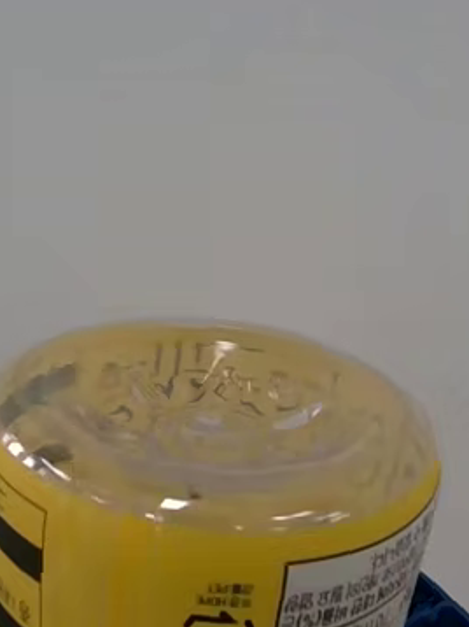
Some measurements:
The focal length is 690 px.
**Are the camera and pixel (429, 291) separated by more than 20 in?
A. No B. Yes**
A. No

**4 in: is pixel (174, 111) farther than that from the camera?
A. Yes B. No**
A. Yes

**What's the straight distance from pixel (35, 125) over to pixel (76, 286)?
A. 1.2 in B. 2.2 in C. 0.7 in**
B. 2.2 in

